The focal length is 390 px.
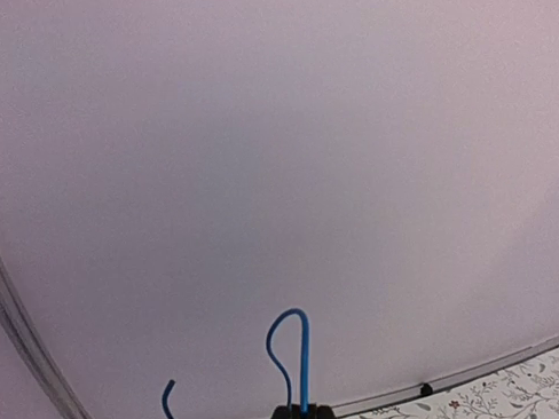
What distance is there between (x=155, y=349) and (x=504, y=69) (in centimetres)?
60.1

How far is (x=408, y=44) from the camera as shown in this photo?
385 millimetres

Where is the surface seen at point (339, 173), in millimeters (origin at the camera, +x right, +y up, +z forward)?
(68, 41, 442)

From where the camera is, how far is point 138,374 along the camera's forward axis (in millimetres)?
531

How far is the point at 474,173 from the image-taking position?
46.9 cm

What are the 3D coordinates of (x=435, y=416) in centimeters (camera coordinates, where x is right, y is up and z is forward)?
(26.7, -35.8, 57.2)

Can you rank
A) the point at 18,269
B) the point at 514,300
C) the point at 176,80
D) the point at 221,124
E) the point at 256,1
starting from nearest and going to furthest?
1. the point at 256,1
2. the point at 176,80
3. the point at 221,124
4. the point at 18,269
5. the point at 514,300

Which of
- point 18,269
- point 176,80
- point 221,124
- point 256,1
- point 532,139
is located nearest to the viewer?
point 256,1

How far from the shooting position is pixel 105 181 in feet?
1.317

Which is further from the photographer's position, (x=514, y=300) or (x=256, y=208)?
(x=514, y=300)

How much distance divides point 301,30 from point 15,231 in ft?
1.325

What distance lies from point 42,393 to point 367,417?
1.761ft

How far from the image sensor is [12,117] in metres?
0.350

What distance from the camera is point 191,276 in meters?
0.471

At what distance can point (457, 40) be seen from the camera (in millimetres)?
388

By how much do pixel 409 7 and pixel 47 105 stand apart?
39.7 cm

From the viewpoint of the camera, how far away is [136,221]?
0.428m

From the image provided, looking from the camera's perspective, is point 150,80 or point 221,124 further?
point 221,124

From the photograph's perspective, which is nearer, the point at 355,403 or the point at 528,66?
the point at 528,66

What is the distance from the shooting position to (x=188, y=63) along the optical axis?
36.4 centimetres

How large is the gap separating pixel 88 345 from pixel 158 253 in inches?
7.80

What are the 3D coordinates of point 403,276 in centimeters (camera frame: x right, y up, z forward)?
(17.4, -9.4, 52.4)

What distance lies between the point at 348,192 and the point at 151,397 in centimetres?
44.6
